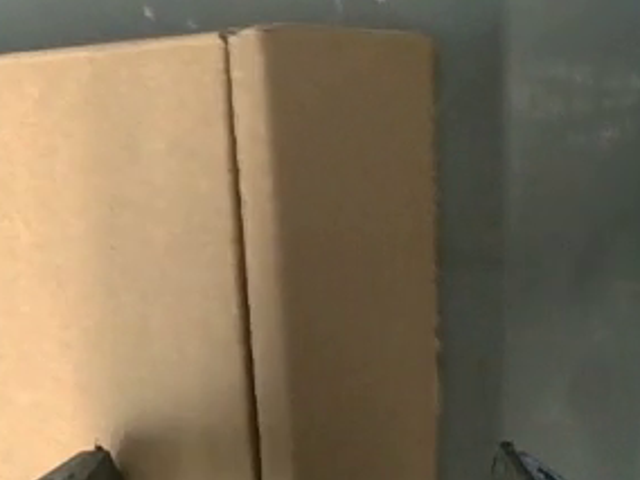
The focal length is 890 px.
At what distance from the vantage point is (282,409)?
130 millimetres

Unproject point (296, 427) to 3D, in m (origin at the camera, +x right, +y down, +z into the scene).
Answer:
(-0.004, 0.028, 0.132)

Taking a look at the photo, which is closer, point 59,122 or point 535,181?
point 59,122

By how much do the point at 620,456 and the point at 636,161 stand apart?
5.5 cm

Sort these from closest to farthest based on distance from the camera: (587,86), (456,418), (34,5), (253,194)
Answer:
(253,194) < (587,86) < (456,418) < (34,5)

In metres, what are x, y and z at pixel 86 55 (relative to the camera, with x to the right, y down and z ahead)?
(-0.035, -0.027, 0.135)

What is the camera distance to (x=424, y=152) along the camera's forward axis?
0.550ft

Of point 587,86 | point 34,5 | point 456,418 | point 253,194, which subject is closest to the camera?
point 253,194

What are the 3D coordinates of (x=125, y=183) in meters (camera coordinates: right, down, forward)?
(-0.029, -0.008, 0.135)

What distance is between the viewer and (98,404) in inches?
5.74

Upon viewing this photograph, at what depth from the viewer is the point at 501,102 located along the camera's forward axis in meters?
0.17

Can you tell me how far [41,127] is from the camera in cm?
14.2

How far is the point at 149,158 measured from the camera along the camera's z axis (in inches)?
5.20

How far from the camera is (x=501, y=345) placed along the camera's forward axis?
0.17m

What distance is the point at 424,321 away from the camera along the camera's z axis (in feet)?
0.56

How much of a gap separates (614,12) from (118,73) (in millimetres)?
83

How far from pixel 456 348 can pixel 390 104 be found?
53 millimetres

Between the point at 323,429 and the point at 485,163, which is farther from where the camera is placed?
the point at 485,163

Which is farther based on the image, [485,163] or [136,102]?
[485,163]

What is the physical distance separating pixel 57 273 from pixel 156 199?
0.084 ft

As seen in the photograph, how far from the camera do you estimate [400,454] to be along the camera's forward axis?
0.16 meters

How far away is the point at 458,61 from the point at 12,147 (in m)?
0.08

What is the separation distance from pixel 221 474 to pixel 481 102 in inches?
3.28
